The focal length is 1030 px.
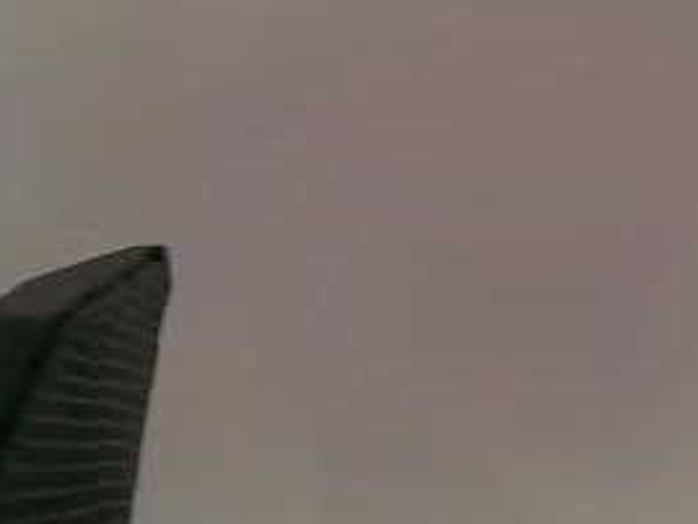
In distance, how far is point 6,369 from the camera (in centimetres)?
7.1

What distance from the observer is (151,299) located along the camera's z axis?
9.5cm

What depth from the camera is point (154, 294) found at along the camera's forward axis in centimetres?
9.6

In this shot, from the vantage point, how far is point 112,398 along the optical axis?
0.283 feet
